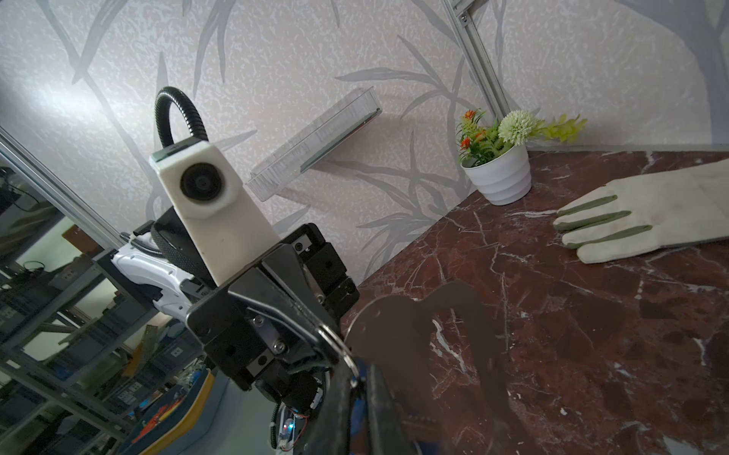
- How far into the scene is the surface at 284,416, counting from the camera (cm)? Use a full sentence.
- The range from the camera to the surface at 284,416 is 49.5 centimetres.
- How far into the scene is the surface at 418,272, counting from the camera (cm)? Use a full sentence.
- The range from the camera to the surface at 418,272 is 60.8 centimetres.
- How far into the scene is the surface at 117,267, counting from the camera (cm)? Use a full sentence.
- The range from the camera to the surface at 117,267 is 36.1 centimetres.
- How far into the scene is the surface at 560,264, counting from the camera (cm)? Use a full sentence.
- The range from the camera to the surface at 560,264 is 39.6 centimetres.
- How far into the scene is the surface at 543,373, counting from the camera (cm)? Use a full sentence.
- The range from the camera to the surface at 543,373 is 30.6 centimetres.
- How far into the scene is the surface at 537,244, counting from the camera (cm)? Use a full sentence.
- The range from the camera to the surface at 537,244 is 45.0 centimetres.
